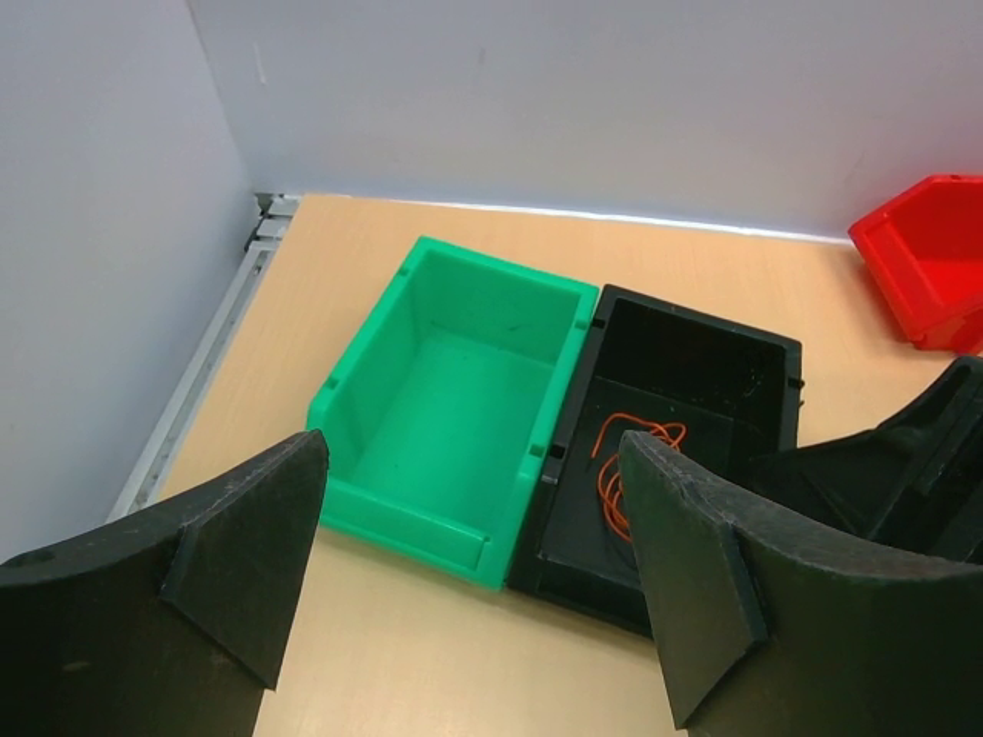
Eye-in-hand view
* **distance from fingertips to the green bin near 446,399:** 10 inches
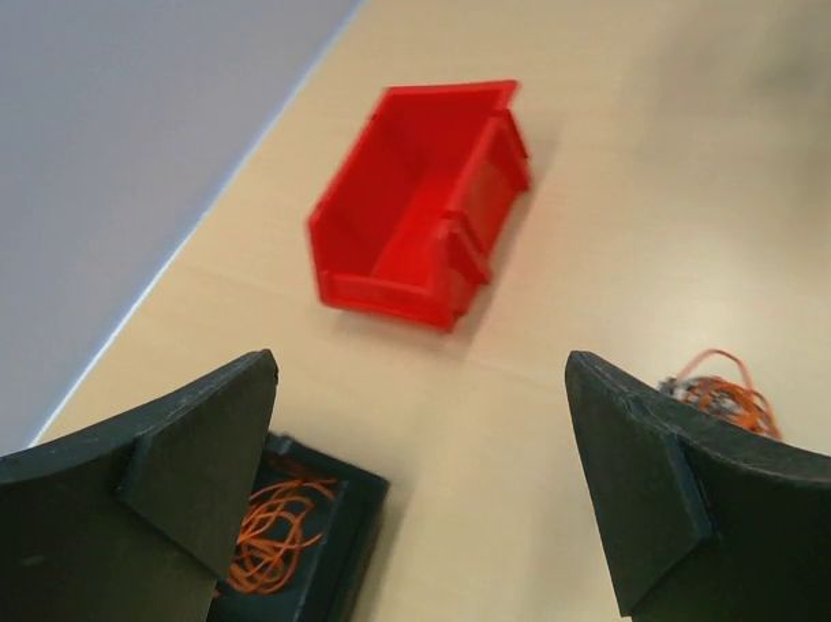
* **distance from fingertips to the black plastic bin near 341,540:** 7 inches
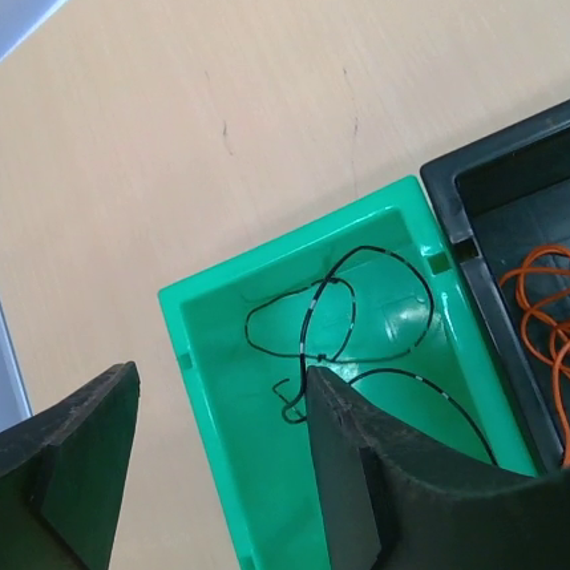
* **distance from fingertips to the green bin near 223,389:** 4 inches
